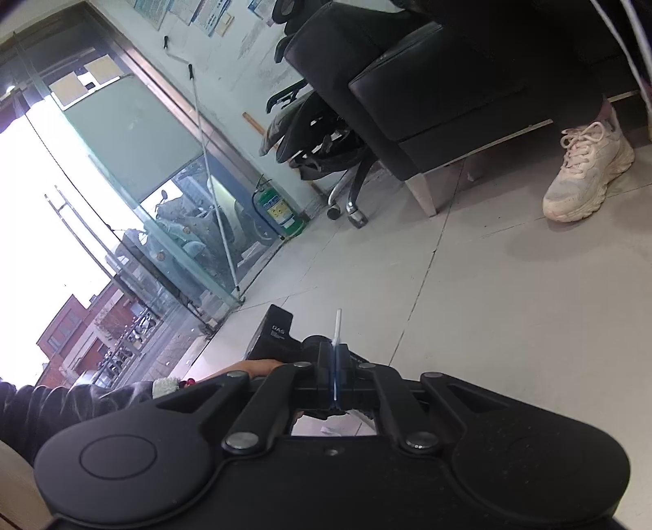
(1) Compute the depth of pixel (558,325) in camera coordinates.
A: 18.6 cm
B: 27.4 cm
Solution: B
(2) which is deeper the office chair near (326,155) or pixel (225,280)
A: the office chair near (326,155)
B: pixel (225,280)
Solution: B
(3) What depth does the camera see pixel (185,190) at?
A: 158.2 cm
B: 229.9 cm
C: 108.9 cm
D: 334.1 cm
Solution: A
(4) Can you tell if the black sofa near (440,90) is more than 97 cm away from the camera?
A: No
B: Yes
Solution: A
(5) Determine whether pixel (276,330) is positioned farther from the camera than pixel (346,85).
A: No
B: Yes
Solution: A
(6) How far back from the lens is pixel (508,54)?
A: 32.9 cm
B: 12.9 cm
C: 8.1 cm
D: 20.6 cm
Solution: A
(7) How far away from the viewer does pixel (386,320) sit?
A: 37.2 cm
B: 54.0 cm
Solution: B
